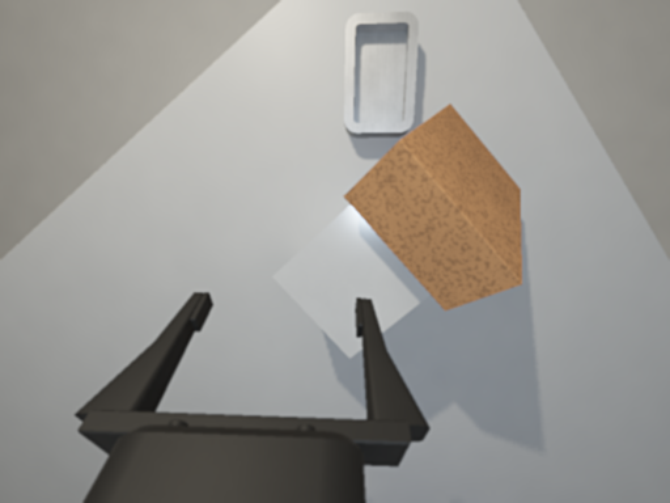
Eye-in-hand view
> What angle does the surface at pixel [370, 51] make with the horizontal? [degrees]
0
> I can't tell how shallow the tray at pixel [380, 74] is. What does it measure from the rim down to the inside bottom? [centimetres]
1.3
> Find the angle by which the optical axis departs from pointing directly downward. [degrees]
11
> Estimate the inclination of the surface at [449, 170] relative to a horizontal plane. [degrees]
56
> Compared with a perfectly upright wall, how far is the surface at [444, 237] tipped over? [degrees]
56
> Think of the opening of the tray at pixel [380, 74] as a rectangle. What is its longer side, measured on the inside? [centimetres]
8.3
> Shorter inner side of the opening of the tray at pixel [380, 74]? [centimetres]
4.7
